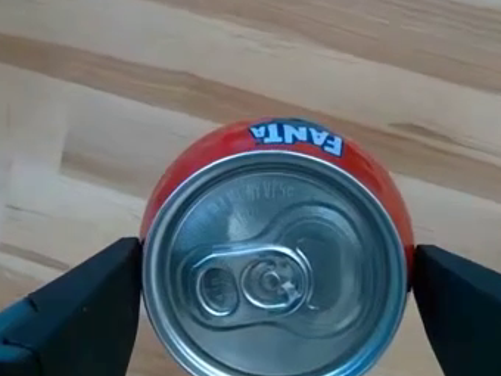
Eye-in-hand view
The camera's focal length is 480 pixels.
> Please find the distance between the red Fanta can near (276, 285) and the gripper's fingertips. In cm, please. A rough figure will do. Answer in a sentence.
The Euclidean distance from the gripper fingertips to the red Fanta can near (276, 285) is 1 centimeter.
